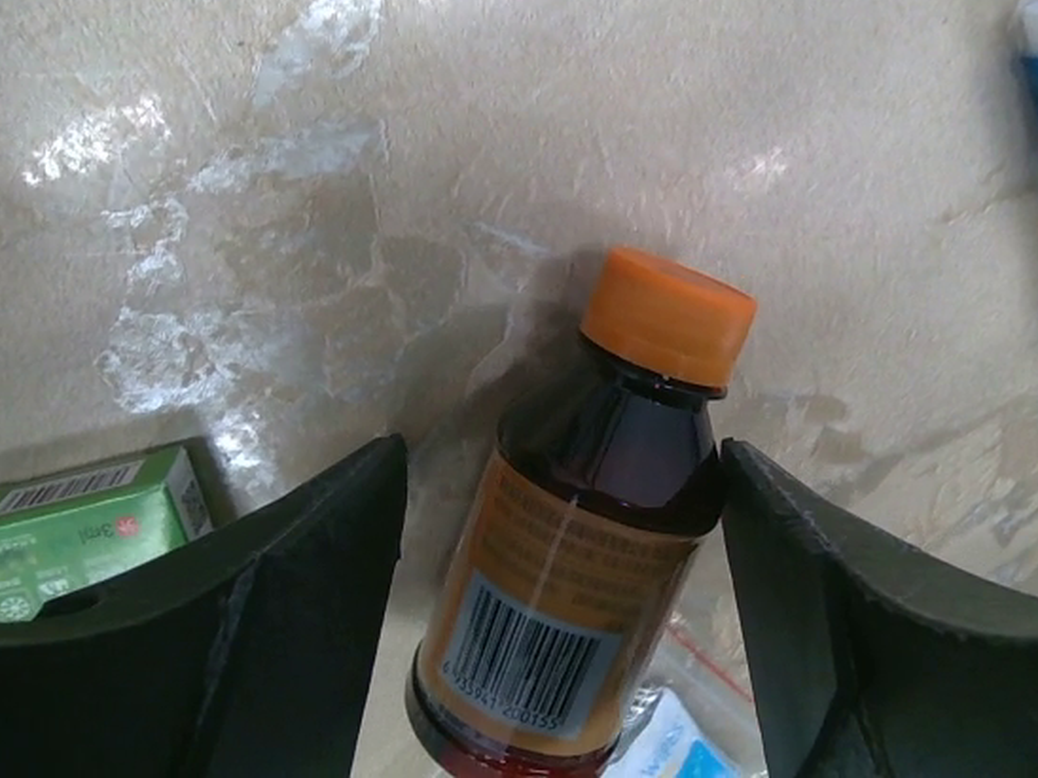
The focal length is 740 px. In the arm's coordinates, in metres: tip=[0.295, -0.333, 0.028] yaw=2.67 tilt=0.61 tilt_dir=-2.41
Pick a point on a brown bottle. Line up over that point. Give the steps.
Brown bottle: at (599, 498)
Where the gripper would land: (560, 451)
Gap right in the picture: about 0.000 m
Gap up in the picture: about 0.004 m
Picture right, in the arm's axes = (cos(yaw), sin(yaw)) = (cos(2.67), sin(2.67)) = (-0.891, 0.454)
Picture up, in the arm's axes = (-sin(yaw), cos(yaw)) = (-0.454, -0.891)
Move = gap right * picture right + gap up * picture up = 0.000 * (-0.891, 0.454) + 0.004 * (-0.454, -0.891) = (-0.002, -0.004) m
Target = tip + move = (0.295, -0.333) + (-0.002, -0.004) = (0.293, -0.337) m
Length of the move = sqrt((-0.002)^2 + (-0.004)^2) = 0.004 m
Lined up before moving (within 0.02 m)? 0.004 < 0.02, so yes
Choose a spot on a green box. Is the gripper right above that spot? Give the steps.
Green box: at (61, 532)
Where the gripper would land: (560, 451)
Gap right in the picture: about -0.088 m
Gap up in the picture: about -0.003 m
Picture right, in the arm's axes = (cos(yaw), sin(yaw)) = (cos(2.67), sin(2.67)) = (-0.891, 0.454)
Picture up, in the arm's axes = (-sin(yaw), cos(yaw)) = (-0.454, -0.891)
Move = gap right * picture right + gap up * picture up = -0.088 * (-0.891, 0.454) + (-0.003) * (-0.454, -0.891) = (0.080, -0.037) m
Target = tip + move = (0.295, -0.333) + (0.080, -0.037) = (0.375, -0.370) m
Length of the move = sqrt(0.080^2 + (-0.037)^2) = 0.088 m
Lined up (within 0.02 m)? 0.088 >= 0.02, so no
